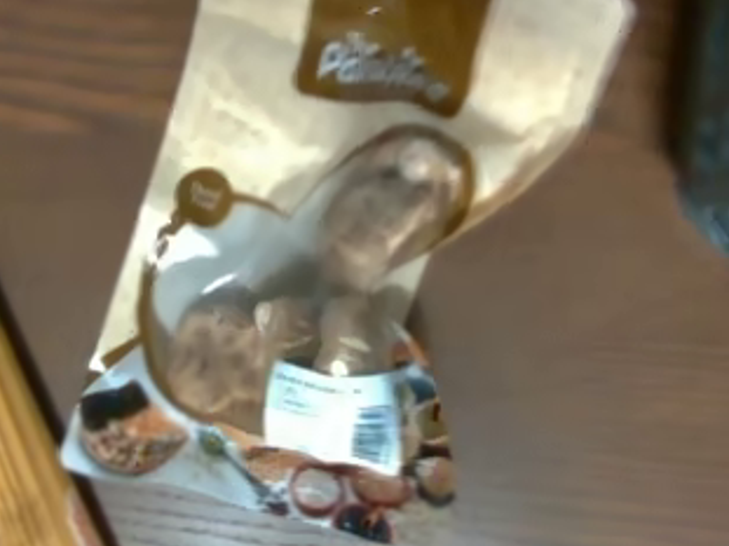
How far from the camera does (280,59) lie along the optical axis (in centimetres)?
30.4

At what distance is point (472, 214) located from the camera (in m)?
0.285

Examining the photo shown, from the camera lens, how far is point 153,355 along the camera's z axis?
0.292 meters

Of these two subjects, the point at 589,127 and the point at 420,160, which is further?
the point at 589,127

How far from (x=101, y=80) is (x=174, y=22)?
0.125 feet

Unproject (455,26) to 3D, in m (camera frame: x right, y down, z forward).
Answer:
(0.032, -0.090, 0.287)

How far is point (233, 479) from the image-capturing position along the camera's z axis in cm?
28.2

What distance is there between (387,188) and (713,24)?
0.416ft

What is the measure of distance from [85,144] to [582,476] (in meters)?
0.249

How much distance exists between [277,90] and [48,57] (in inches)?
3.78

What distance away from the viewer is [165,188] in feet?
0.995

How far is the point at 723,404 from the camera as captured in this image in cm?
32.7

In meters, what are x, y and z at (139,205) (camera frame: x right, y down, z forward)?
(-0.093, -0.028, 0.309)

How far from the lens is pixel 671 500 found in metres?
0.328

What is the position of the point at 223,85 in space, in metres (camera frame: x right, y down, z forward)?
(-0.057, -0.075, 0.305)

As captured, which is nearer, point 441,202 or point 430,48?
point 441,202

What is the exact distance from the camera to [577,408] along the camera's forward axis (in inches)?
12.74

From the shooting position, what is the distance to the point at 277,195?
0.991 ft

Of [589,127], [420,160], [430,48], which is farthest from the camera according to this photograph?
[589,127]

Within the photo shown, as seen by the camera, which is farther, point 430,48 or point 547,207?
point 547,207

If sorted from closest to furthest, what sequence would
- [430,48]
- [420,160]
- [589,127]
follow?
1. [420,160]
2. [430,48]
3. [589,127]

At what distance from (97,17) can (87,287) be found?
110 millimetres

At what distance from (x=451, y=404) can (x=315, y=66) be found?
0.485 ft
